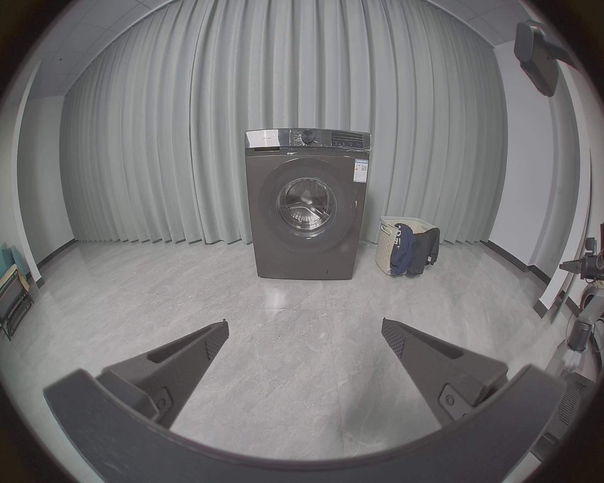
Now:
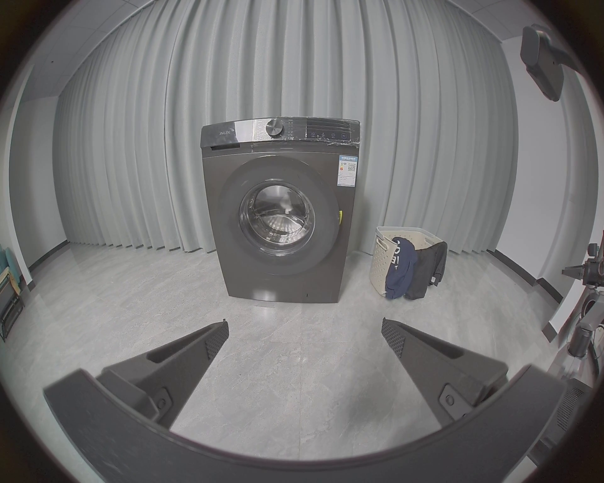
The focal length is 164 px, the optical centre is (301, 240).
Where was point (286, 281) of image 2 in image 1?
[310, 260]
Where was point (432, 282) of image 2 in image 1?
[429, 261]
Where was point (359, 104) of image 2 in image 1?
[364, 111]
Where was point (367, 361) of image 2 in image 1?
[381, 321]
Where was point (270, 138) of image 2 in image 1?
[304, 144]
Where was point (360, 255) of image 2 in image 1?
[365, 244]
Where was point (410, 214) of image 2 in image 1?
[408, 208]
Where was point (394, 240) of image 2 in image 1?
[396, 225]
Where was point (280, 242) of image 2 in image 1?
[306, 228]
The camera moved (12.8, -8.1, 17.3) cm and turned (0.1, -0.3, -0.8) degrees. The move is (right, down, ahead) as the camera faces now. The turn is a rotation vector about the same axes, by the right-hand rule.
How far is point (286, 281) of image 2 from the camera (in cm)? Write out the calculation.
Match in image 1: (310, 260)
Lens distortion: small
Corrected for the turn = (310, 260) rotated by (-0.1, 0.3, 0.8) degrees = (311, 260)
Disparity in x = 311 - 286 = 25 px
Pixels from centre = 311 - 301 = 10 px
Depth = (focal length × move right - pixels from centre × move ahead) / disparity = (164 × 12.8 - 10 × 17.3) / 25 = (2099.2 - 173) / 25 = 1926.2 / 25 = 77.0 cm
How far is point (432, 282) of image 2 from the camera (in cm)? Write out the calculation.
Match in image 1: (429, 261)
Lens distortion: too large to triangulate
Estimated depth ≈ 74.8 cm
